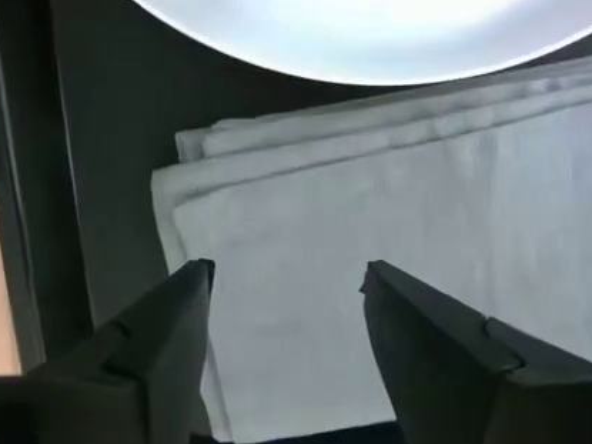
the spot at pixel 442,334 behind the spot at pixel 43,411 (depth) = 3.8 centimeters.
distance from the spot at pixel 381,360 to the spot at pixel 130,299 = 11.8 centimeters.
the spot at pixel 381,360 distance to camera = 9.8 centimeters.
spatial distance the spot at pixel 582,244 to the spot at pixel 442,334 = 13.8 centimeters.
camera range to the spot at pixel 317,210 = 17.4 centimeters.
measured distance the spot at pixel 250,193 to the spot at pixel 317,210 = 2.6 centimeters.
